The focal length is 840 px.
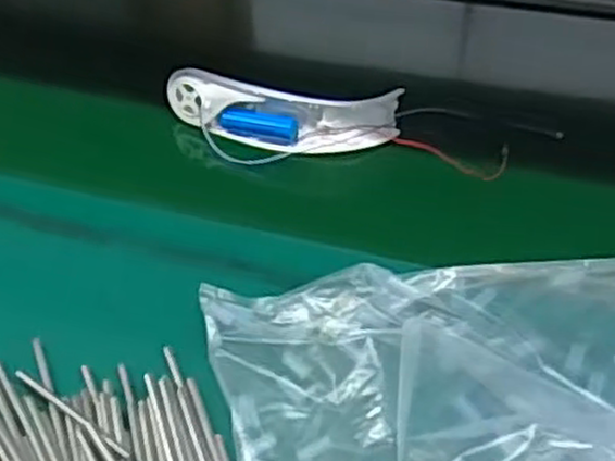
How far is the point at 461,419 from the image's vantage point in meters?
0.492

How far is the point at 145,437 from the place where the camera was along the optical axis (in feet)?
1.593

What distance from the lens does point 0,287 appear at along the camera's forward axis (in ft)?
1.941

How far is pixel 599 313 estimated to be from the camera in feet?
1.769

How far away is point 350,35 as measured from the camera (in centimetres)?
201.5

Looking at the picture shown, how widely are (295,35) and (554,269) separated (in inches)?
61.23

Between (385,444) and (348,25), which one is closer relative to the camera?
(385,444)

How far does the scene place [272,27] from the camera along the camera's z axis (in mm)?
2025

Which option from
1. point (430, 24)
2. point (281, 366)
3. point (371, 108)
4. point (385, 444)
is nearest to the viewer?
point (385, 444)

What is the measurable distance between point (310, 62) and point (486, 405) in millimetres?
1653

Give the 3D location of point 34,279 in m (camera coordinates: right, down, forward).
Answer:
(-0.195, 0.035, 0.595)

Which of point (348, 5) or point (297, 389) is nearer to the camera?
point (297, 389)

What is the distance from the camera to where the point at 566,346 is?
530mm

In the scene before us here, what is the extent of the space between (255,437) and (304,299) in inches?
3.99

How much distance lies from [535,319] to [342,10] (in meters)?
1.560

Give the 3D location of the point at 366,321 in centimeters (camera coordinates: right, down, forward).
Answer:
(3.7, 5.7, 53.4)

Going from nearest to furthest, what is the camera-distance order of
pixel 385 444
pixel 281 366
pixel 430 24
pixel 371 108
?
pixel 385 444 < pixel 281 366 < pixel 371 108 < pixel 430 24

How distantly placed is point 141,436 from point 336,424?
0.368 feet

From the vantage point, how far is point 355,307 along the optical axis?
53.7 centimetres

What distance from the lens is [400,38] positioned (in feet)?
6.578

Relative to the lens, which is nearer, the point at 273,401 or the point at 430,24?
the point at 273,401

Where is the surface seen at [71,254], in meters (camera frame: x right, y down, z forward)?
(-0.174, 0.018, 0.615)

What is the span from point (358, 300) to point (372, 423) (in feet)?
0.283
